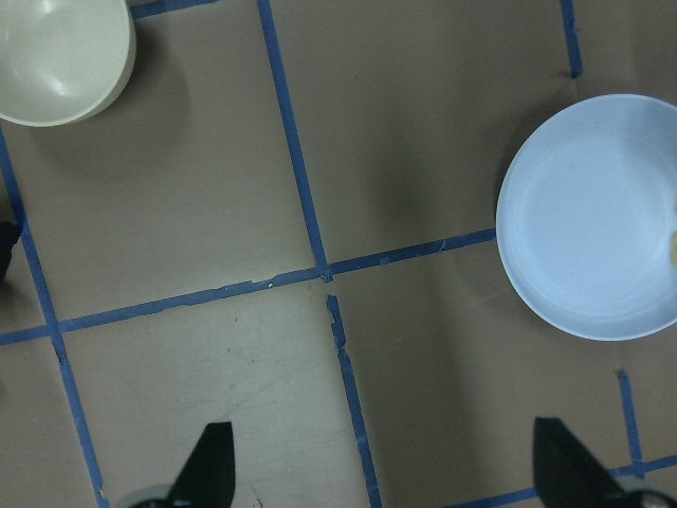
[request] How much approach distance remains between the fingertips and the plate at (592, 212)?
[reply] 10.5 in
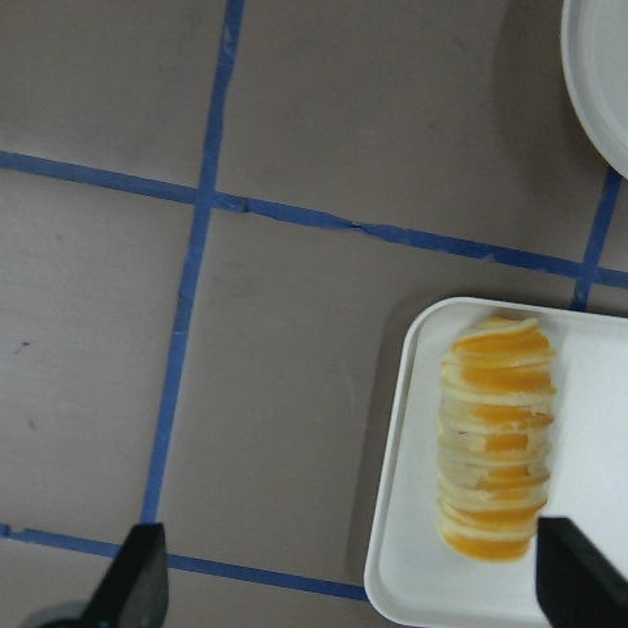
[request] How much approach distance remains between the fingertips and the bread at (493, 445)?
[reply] 7.4 in
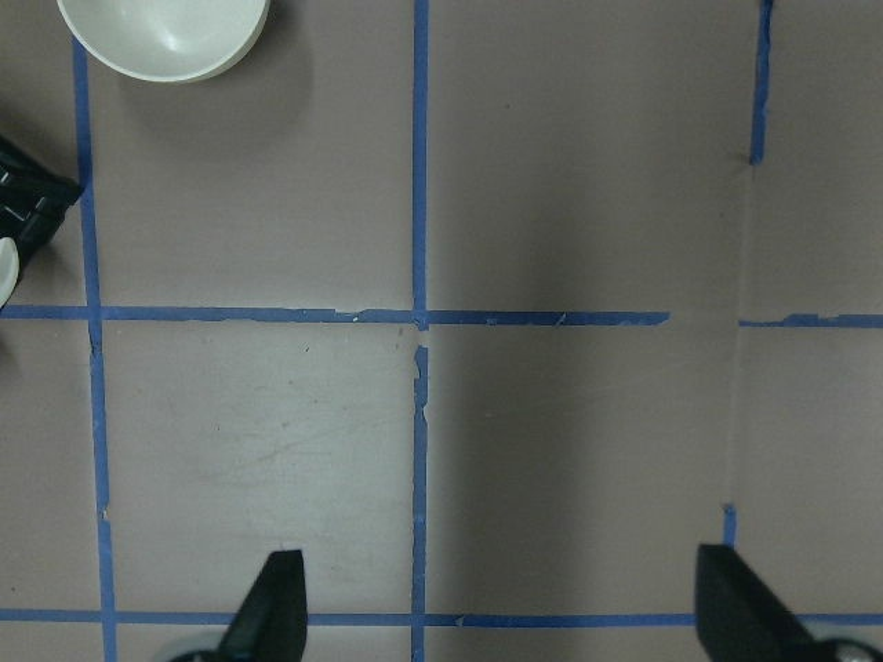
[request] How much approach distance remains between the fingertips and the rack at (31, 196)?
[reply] 11.9 in
